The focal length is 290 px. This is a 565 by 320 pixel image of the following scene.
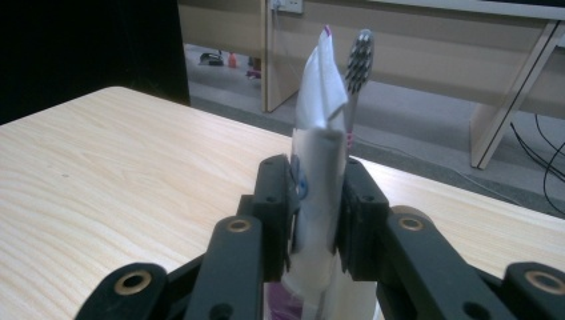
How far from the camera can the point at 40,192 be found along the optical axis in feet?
1.01

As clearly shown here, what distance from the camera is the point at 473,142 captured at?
4.919ft

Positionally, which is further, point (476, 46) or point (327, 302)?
point (476, 46)

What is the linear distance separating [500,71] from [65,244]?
57.98 inches

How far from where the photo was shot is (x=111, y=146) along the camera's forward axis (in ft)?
1.25

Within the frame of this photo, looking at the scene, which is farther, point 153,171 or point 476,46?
point 476,46

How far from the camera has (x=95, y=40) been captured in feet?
3.96

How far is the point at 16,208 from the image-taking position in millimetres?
288

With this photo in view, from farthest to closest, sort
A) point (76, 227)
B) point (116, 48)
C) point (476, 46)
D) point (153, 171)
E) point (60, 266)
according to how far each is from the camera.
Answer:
point (116, 48) > point (476, 46) > point (153, 171) > point (76, 227) > point (60, 266)

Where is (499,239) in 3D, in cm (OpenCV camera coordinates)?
(20.9, 7.7, 27.7)

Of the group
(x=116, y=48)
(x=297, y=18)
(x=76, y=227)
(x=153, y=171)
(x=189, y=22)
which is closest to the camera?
(x=76, y=227)

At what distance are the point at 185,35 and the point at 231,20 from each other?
0.37 m

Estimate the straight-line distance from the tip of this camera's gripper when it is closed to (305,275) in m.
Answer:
0.04

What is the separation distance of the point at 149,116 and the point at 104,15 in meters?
1.08

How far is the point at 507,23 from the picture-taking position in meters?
1.07

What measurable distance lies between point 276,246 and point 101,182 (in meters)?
0.32

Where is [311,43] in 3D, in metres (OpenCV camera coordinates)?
(0.146, -0.588, 1.459)

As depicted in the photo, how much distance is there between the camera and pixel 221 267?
57 mm

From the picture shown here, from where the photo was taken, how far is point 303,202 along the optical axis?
0.256ft

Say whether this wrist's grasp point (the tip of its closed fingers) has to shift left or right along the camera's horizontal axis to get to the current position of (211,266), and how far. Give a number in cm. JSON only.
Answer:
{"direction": "left", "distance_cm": 2.3}

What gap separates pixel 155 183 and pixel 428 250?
31.5cm

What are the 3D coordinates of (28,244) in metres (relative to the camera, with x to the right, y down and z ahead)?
(-0.225, 0.075, 0.255)

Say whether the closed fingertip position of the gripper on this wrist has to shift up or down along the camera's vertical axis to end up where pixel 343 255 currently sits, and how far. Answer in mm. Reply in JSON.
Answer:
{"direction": "down", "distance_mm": 21}

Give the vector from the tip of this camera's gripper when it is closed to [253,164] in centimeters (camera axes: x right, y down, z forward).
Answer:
(-4.4, -0.1, 24.6)

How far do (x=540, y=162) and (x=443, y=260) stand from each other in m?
1.91

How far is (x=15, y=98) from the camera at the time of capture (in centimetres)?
101.7

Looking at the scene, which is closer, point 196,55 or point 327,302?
point 327,302
